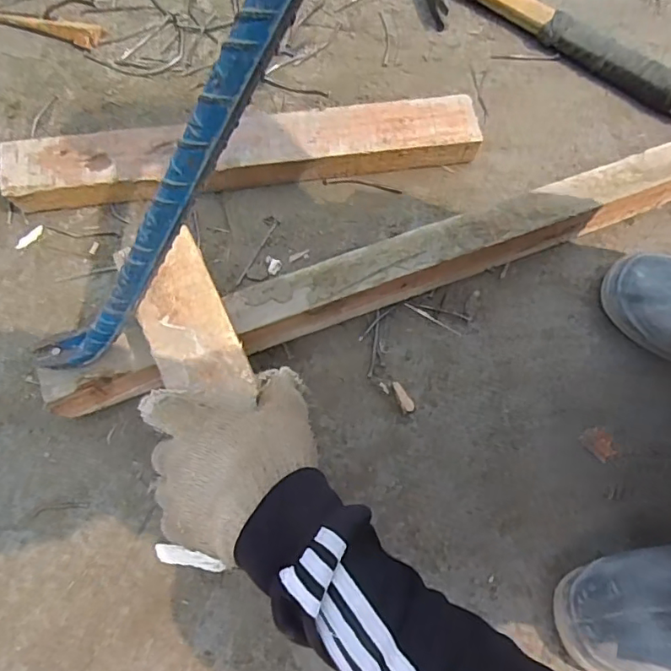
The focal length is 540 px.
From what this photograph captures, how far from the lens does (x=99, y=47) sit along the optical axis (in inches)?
23.56

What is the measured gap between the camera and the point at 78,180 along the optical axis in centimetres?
51.1

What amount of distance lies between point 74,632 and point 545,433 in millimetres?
436

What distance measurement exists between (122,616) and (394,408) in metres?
0.286

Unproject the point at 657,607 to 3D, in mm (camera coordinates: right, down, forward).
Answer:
(247, 208, 411)

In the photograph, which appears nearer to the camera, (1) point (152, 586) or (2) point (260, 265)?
(1) point (152, 586)

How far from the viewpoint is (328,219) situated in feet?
1.797

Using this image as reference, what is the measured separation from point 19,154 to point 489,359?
48.7cm

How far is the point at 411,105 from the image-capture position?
0.544 m

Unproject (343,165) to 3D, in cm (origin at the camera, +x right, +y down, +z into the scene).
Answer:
(0.9, -16.9, 54.2)

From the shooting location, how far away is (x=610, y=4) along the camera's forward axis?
2.112ft

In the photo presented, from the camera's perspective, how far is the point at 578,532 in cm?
47.3

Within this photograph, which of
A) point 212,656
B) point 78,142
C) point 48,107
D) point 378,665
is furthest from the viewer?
point 48,107

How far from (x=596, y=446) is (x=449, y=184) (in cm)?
29.5

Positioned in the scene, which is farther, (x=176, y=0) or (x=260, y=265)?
(x=176, y=0)

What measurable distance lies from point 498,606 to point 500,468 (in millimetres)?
113

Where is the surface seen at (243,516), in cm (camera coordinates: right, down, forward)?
(-5.3, 10.5, 31.2)

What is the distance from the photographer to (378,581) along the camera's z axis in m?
0.278

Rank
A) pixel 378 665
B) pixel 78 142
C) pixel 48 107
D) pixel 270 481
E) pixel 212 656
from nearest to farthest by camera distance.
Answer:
pixel 378 665 → pixel 270 481 → pixel 212 656 → pixel 78 142 → pixel 48 107

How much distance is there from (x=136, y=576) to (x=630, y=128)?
67.3 centimetres

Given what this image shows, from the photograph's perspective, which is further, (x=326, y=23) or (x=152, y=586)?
(x=326, y=23)

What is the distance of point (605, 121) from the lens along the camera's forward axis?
59.9 centimetres

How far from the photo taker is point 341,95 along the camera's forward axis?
1.943 feet
